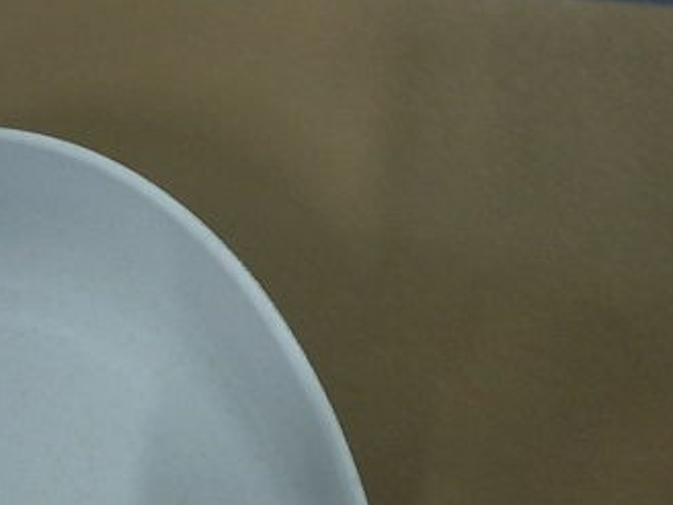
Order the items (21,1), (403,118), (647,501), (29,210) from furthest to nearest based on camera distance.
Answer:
1. (21,1)
2. (403,118)
3. (647,501)
4. (29,210)

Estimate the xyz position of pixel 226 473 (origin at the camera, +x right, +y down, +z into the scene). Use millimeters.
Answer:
(-24, 47, 208)

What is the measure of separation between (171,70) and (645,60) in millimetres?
133

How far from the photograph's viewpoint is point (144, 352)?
0.213 metres

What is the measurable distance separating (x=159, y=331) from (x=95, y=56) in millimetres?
106

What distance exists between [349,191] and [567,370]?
0.072 meters

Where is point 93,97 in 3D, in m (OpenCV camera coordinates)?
(-0.072, -0.046, 0.275)

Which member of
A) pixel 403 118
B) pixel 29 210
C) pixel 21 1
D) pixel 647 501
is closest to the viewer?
pixel 29 210

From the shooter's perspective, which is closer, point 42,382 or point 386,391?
point 42,382

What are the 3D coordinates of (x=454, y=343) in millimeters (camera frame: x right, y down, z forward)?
(30, 23, 245)

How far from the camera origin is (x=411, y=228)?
254mm

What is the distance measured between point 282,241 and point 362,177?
0.091ft

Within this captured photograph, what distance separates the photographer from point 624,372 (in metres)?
0.239

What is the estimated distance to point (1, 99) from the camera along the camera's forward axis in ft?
0.916

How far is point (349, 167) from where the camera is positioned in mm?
260

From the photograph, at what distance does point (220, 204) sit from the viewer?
0.262 meters

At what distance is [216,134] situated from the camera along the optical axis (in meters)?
0.267

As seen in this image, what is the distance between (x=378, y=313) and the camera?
24.9 cm

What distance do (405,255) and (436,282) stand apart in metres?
0.011

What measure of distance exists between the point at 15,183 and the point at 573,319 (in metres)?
0.139

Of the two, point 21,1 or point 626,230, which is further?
point 21,1

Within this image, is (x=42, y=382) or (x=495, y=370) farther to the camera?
(x=495, y=370)

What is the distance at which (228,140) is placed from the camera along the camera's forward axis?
26.6 centimetres
